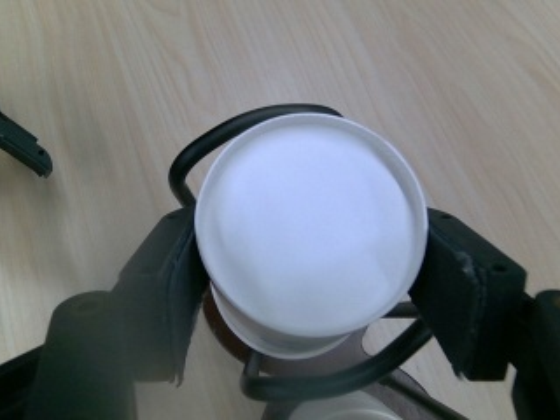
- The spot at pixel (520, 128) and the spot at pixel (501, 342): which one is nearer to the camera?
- Closer: the spot at pixel (501, 342)
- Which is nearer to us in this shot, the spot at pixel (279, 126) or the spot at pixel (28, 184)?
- The nearer one is the spot at pixel (279, 126).
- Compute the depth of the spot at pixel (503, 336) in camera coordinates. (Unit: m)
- About 0.074 meters.
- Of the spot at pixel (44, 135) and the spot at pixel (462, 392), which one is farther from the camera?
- Farther: the spot at pixel (44, 135)
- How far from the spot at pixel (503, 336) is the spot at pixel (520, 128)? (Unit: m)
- My estimate is 0.250 meters.
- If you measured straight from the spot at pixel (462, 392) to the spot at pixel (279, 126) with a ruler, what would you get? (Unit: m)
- The distance is about 0.214 meters.
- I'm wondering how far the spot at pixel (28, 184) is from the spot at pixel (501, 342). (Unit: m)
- ~0.288 meters
